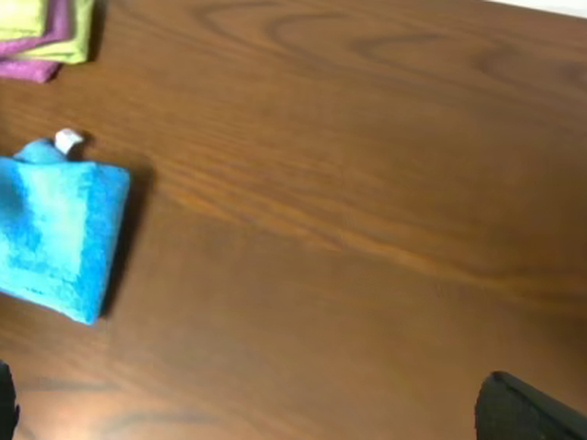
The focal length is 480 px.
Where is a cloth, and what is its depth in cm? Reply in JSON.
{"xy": [38, 252], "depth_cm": 43.7}
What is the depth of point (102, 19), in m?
0.583
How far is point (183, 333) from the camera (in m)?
0.440
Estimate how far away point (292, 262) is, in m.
0.456
